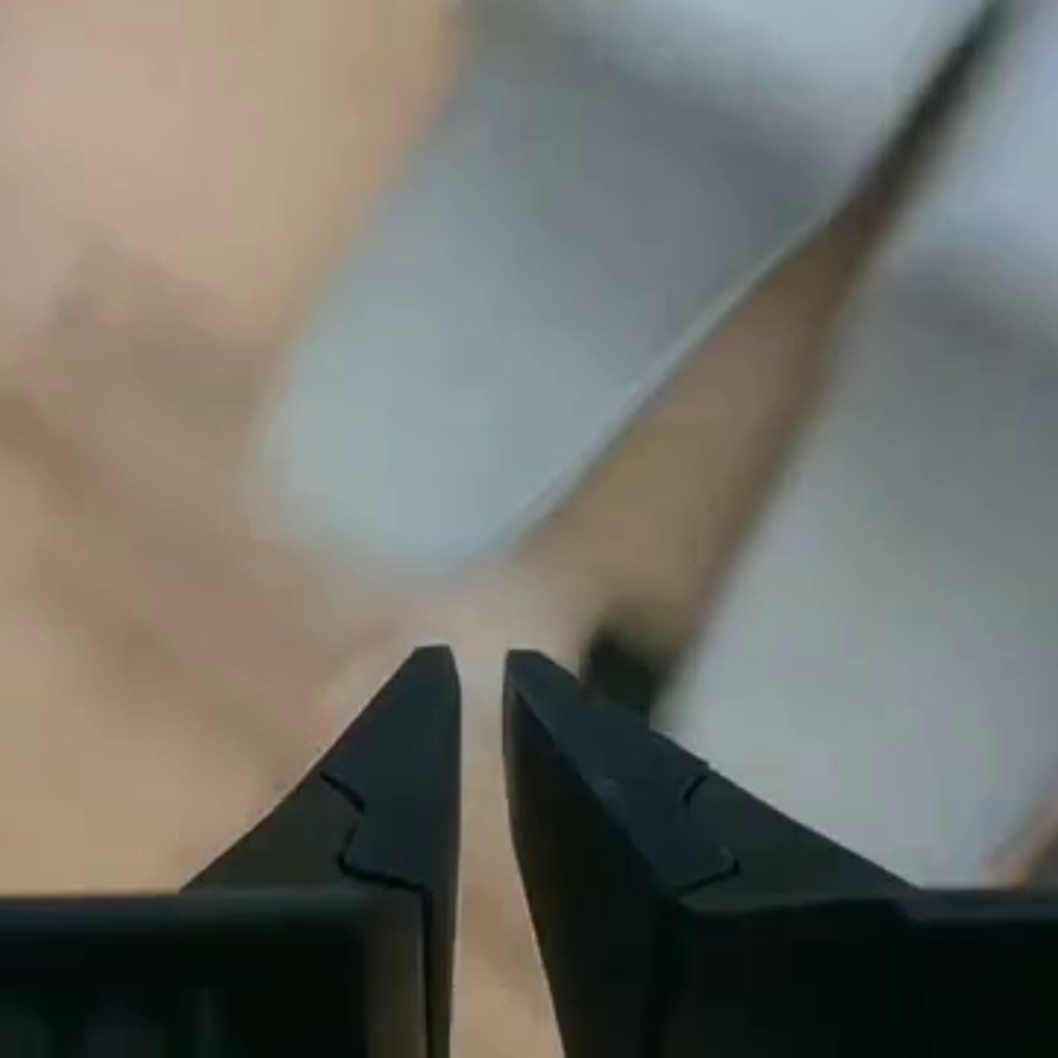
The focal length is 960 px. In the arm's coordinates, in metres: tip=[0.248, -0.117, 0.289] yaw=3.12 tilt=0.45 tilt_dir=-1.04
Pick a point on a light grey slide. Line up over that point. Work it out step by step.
Light grey slide: pixel (521, 204)
Going straight down, the gripper lands at: (614, 589)
Offset right in the picture ≈ -0.032 m
Offset up in the picture ≈ 0.150 m
Picture right, in the arm's axes = (cos(yaw), sin(yaw)) = (cos(3.12), sin(3.12)) = (-1.000, 0.022)
Picture up, in the arm's axes = (-sin(yaw), cos(yaw)) = (-0.022, -1.000)
Move = offset right × picture right + offset up × picture up = -0.032 × (-1.000, 0.022) + 0.150 × (-0.022, -1.000) = (0.029, -0.151) m
Goal = tip + move = (0.248, -0.117) + (0.029, -0.151) = (0.277, -0.268) m
Distance to move = √(0.029² + (-0.151)²) = 0.154 m
Lined up to begin with (within 0.02 m)? 0.154 ≥ 0.02, so no
